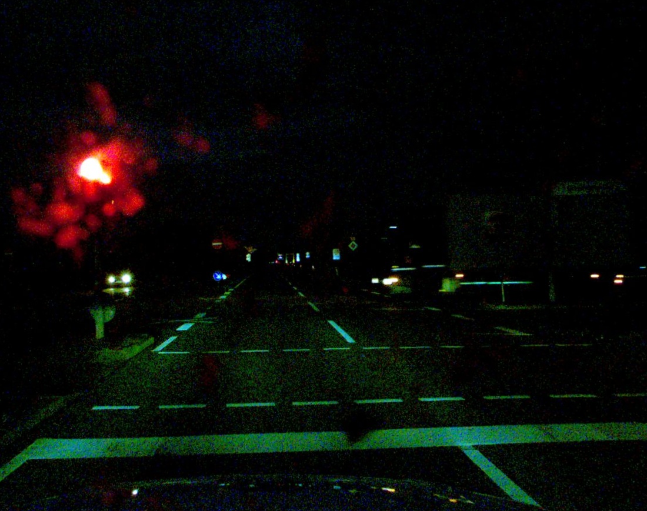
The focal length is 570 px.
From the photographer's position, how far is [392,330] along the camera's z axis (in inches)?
494

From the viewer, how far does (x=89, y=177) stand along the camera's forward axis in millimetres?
10061

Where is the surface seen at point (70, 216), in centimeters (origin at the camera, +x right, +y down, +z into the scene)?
(-478, -73, 1032)

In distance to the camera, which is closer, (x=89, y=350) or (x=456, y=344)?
(x=89, y=350)

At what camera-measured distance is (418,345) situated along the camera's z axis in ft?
34.0

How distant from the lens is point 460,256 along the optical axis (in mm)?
22569

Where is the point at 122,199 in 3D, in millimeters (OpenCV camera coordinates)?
(-3860, -1074, 10607)

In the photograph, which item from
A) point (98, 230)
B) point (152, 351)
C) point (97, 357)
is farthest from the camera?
point (98, 230)

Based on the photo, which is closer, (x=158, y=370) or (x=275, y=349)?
(x=158, y=370)

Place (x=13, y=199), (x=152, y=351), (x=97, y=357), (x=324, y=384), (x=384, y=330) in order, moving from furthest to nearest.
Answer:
(x=13, y=199) > (x=384, y=330) > (x=152, y=351) > (x=97, y=357) > (x=324, y=384)

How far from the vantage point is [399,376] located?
7.56m

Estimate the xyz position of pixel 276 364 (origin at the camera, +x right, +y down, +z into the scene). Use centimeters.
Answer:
(-70, 159, 834)

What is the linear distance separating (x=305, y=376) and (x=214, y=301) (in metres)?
15.3

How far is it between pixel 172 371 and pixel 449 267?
16.3 m

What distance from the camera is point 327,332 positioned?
1224cm

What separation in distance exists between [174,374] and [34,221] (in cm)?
3113

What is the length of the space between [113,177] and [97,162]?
0.45m

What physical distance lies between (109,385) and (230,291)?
2257 cm

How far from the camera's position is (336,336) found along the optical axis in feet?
38.1

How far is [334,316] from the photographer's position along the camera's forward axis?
15805mm

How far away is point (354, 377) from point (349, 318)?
7.81 m

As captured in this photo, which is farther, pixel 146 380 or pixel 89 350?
pixel 89 350

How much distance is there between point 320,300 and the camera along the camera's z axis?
71.8 ft
